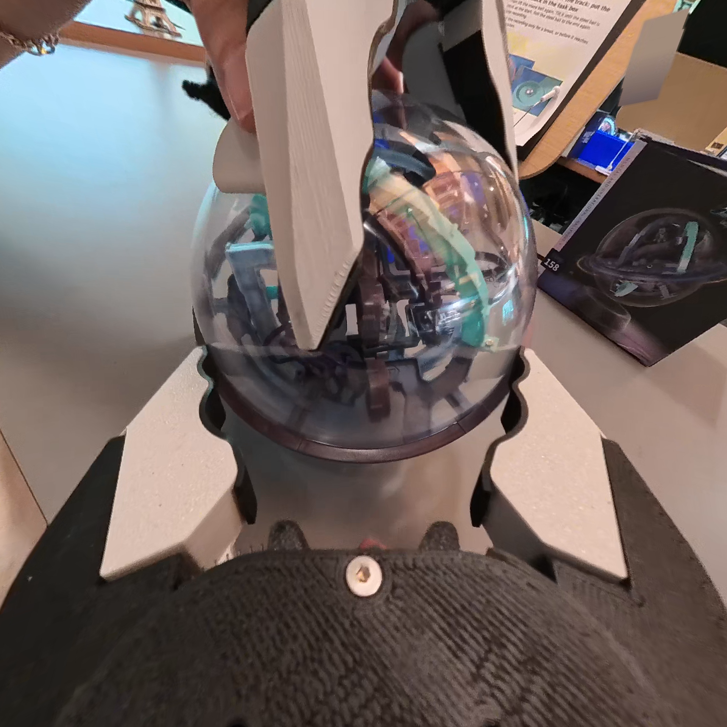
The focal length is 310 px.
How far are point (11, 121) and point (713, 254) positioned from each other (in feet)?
2.343

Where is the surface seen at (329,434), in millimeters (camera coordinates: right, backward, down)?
(-12, -110, 25)

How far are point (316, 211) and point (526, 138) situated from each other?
0.453m

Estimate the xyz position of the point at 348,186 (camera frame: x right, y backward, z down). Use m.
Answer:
(-0.003, -0.066, -0.038)

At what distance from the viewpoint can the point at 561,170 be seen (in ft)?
4.620

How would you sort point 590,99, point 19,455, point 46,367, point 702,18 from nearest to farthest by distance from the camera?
point 19,455 < point 46,367 < point 590,99 < point 702,18

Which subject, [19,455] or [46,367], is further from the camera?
[46,367]

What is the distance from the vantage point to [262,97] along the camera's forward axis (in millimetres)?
62

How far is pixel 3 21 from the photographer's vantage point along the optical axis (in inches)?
5.41

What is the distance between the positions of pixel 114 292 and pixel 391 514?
23.8 cm

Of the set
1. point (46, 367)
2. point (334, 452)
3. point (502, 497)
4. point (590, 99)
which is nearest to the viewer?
point (502, 497)

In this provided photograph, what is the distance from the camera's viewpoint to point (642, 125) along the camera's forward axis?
120.4 cm

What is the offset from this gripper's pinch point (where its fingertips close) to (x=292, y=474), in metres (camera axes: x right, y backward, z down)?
(-0.039, -0.016, 0.075)

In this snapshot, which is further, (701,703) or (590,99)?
(590,99)

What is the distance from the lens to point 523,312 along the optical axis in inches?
4.46

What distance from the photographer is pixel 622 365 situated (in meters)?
0.336

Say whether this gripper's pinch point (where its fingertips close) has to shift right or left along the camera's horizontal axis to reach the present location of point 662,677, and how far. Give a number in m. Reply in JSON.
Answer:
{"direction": "right", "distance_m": 0.042}

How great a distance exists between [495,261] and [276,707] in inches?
4.54

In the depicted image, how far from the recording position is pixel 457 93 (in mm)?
133

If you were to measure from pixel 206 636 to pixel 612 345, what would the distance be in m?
0.450

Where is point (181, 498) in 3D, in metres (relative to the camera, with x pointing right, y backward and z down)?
(-0.039, -0.065, 0.029)

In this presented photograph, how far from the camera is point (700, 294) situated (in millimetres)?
296

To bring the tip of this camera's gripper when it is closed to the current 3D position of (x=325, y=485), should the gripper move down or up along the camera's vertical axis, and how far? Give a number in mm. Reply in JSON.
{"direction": "down", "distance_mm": 82}

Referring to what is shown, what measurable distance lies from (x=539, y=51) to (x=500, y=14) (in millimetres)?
385

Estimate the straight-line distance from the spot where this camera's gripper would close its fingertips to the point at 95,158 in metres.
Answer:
0.384

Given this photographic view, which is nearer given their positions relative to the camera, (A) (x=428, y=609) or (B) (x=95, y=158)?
(A) (x=428, y=609)

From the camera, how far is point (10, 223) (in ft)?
0.757
